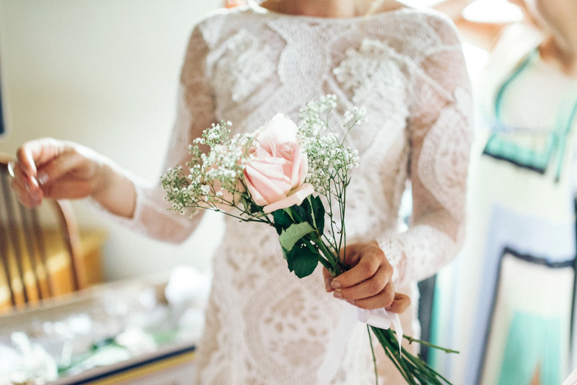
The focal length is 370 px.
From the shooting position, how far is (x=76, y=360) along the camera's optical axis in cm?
76

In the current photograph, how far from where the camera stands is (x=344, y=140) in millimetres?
395

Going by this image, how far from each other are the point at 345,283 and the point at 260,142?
0.49 ft

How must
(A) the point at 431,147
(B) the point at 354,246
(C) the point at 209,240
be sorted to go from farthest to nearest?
(C) the point at 209,240, (A) the point at 431,147, (B) the point at 354,246

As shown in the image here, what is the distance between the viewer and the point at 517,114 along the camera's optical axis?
543 mm

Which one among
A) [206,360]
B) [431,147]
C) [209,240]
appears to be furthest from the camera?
[209,240]

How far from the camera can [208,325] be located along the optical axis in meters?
0.61

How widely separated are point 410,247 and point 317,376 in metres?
0.20

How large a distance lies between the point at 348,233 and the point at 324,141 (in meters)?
0.18

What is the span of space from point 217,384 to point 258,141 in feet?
1.54

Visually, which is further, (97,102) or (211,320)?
(97,102)

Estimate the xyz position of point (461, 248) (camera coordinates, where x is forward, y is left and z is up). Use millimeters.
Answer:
(452, -212, -68)

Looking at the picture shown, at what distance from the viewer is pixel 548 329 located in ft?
1.89

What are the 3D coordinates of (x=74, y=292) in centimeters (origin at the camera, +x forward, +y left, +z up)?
(107, 62, -29)

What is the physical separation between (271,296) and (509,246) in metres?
0.39

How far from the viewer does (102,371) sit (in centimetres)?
73

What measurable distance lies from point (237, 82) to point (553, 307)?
1.91 feet

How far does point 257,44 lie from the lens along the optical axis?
0.50m

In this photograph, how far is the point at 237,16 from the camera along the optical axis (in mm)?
518

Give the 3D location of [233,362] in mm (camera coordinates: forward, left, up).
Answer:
(572, 85, -264)

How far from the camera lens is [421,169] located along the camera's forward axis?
0.45 meters

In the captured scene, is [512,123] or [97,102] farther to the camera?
[97,102]

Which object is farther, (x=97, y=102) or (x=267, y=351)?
(x=97, y=102)
